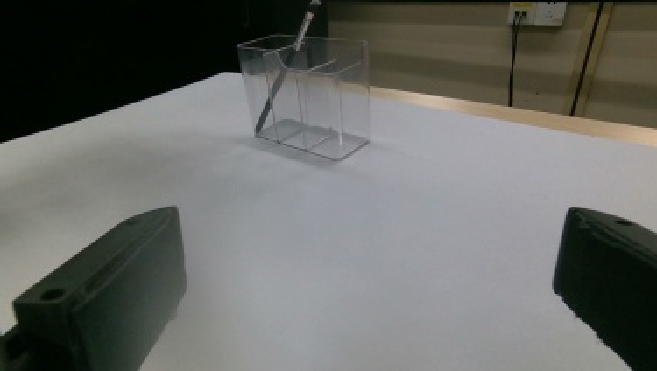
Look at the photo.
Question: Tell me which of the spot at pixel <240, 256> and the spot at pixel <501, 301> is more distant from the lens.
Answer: The spot at pixel <240, 256>.

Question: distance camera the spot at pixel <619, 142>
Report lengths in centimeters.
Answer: 35.4 centimeters.

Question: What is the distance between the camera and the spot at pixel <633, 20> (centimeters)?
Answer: 113.8 centimeters.

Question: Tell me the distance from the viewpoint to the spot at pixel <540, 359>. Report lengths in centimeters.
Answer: 17.8 centimeters.

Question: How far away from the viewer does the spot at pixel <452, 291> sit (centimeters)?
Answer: 21.9 centimeters.

